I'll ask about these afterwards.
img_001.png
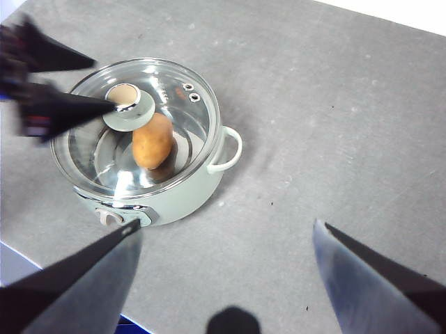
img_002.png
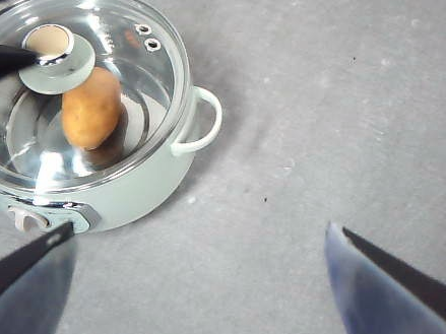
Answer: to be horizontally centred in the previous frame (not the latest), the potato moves right.
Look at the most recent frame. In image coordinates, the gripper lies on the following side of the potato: right.
